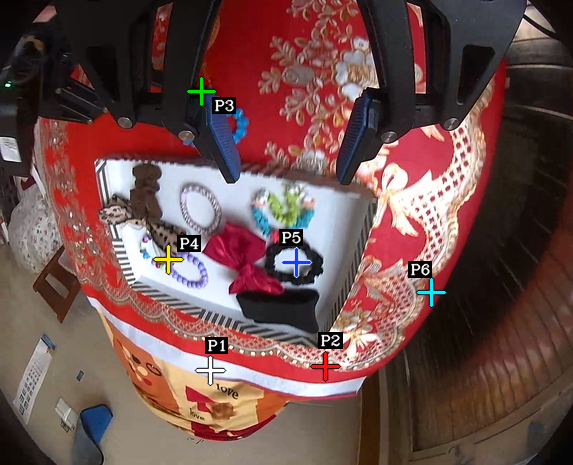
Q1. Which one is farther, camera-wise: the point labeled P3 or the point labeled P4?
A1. point labeled P4

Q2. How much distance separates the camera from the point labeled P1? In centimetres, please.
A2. 34.2

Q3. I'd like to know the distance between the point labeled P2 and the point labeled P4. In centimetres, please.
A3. 29.3

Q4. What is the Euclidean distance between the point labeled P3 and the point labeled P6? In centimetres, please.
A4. 31.1

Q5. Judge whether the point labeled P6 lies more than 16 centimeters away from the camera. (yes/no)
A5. yes

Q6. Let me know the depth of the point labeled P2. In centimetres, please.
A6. 30.9

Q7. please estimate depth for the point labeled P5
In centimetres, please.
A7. 24.8

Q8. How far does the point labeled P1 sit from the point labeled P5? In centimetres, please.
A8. 29.6

